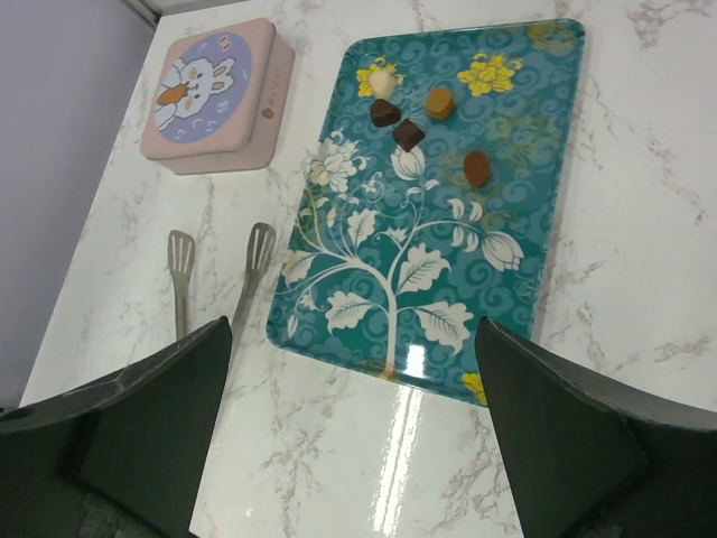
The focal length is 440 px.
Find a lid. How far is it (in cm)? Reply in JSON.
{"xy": [207, 92], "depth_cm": 55.5}
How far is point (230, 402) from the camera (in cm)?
49.3
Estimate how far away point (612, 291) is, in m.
0.360
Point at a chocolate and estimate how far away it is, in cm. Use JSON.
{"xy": [384, 112], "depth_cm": 48.0}
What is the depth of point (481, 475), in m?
0.367
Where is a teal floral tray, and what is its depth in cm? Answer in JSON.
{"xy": [404, 252], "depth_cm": 44.3}
